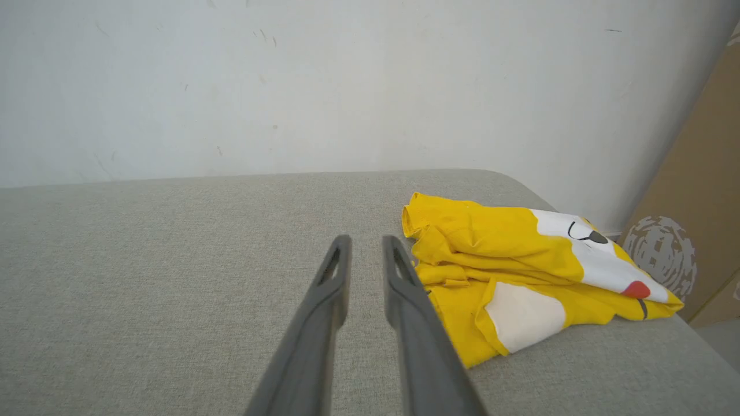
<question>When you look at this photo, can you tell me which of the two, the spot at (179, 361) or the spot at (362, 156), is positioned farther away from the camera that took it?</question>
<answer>spot at (362, 156)</answer>
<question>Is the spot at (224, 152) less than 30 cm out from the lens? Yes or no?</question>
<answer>No</answer>
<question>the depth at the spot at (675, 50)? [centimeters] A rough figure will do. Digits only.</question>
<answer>55</answer>
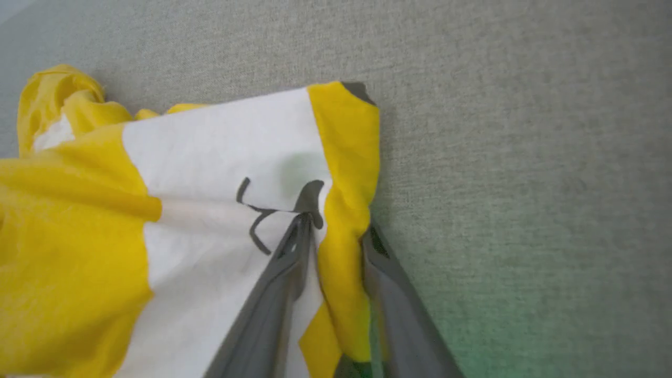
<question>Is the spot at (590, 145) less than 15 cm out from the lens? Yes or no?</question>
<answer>Yes</answer>
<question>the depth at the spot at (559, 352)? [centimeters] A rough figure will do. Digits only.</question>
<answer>7</answer>
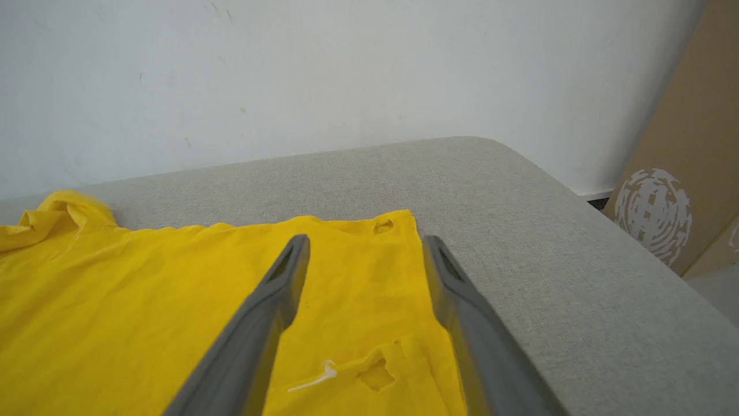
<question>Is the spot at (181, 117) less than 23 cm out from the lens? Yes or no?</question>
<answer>No</answer>
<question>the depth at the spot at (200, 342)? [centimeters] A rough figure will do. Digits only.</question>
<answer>19</answer>
